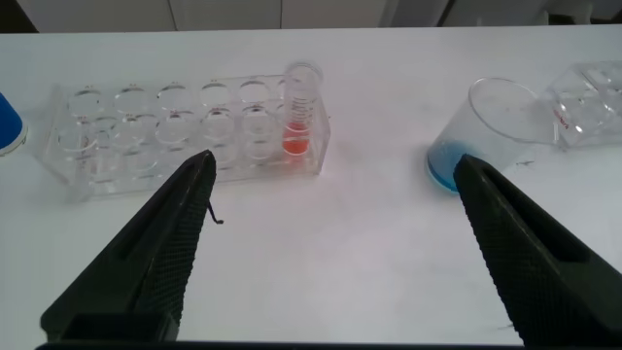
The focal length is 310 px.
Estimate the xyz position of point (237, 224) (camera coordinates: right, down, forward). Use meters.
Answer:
(-0.065, 0.048, 0.300)

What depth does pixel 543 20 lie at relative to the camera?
5.262 ft

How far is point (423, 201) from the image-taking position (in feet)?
1.096

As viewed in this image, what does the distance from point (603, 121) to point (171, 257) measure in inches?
18.82

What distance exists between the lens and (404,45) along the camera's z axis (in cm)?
46.5

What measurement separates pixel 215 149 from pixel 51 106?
21.6 centimetres

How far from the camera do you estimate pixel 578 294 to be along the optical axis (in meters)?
0.065

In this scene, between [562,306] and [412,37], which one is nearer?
[562,306]

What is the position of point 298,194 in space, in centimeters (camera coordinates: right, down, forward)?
(-0.7, 2.2, 32.3)

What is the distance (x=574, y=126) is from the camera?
1.244 ft

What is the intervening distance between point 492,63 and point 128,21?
1.107 m

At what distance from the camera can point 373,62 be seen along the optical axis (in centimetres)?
43.8

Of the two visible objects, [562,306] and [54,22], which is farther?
[54,22]

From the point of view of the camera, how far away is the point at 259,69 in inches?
16.06

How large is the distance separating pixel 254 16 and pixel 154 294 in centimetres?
126.0

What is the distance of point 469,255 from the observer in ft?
1.017

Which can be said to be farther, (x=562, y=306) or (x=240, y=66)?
(x=240, y=66)

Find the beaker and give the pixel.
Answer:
(491, 131)
